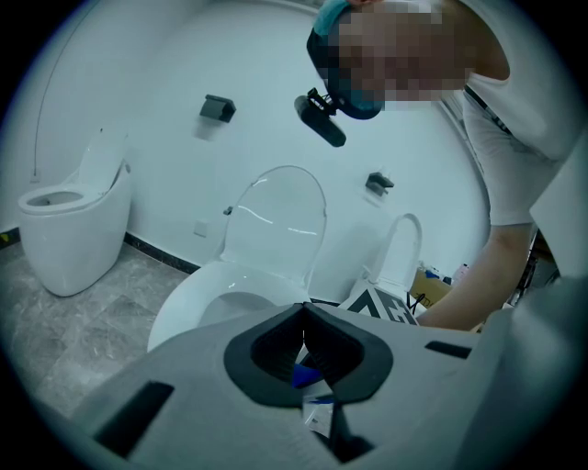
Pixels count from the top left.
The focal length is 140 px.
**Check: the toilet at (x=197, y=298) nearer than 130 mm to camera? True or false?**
false

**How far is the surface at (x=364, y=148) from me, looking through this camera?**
826 mm

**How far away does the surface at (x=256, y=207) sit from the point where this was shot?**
487 mm

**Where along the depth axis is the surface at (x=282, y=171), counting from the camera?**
502 mm

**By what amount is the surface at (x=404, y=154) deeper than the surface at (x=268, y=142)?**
172 mm

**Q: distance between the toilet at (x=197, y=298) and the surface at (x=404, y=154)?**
1520 mm

